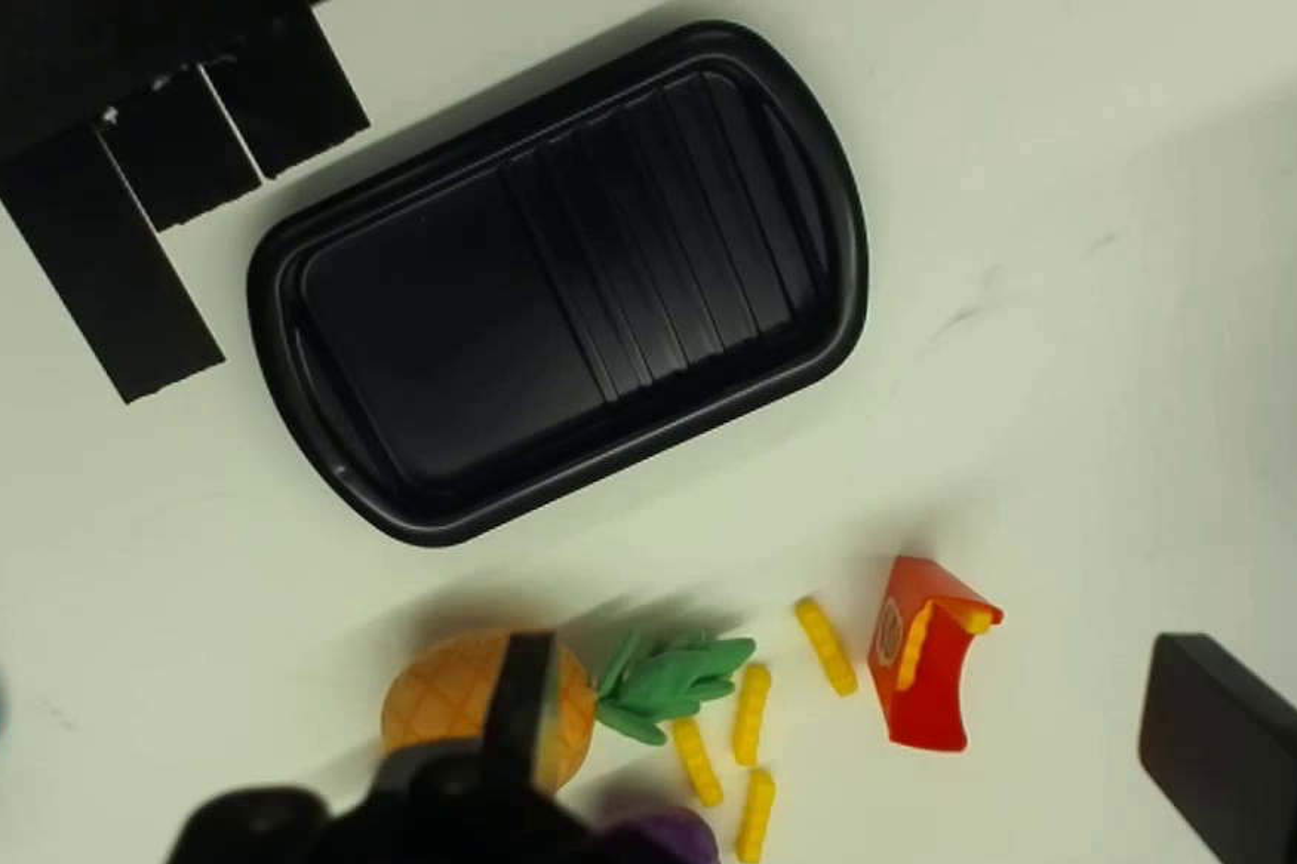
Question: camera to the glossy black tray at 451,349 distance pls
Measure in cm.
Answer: Roughly 48 cm.

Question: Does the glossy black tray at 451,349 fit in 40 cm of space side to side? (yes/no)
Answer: Yes.

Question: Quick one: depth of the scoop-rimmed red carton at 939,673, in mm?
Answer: Roughly 507 mm.

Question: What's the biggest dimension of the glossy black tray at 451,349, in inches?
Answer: Roughly 10 in.

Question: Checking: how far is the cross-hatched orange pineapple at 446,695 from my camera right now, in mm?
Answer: Roughly 479 mm.

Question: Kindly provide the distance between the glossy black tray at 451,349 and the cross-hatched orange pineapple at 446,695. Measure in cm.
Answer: Roughly 15 cm.

